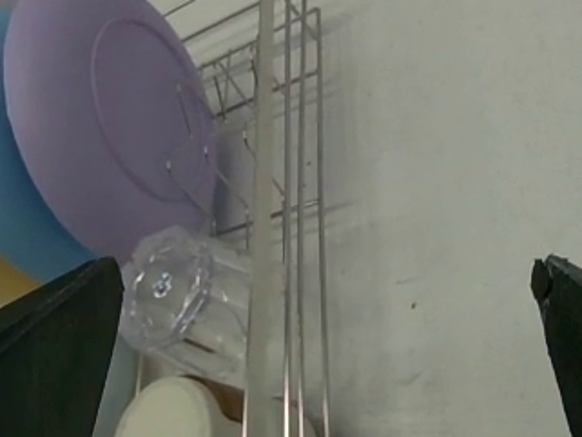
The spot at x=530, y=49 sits 43.7 centimeters from the camera.
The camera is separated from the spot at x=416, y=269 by 42.5 centimeters.
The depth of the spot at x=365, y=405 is 40.9 centimeters.
